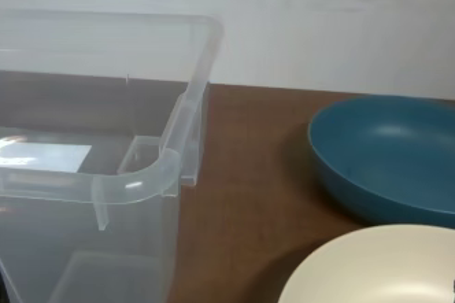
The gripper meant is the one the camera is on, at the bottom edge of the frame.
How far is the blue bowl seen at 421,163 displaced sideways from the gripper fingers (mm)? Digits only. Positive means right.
203

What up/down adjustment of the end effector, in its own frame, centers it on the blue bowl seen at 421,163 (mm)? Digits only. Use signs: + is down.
151

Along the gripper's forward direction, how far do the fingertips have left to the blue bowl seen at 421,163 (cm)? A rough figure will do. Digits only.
33

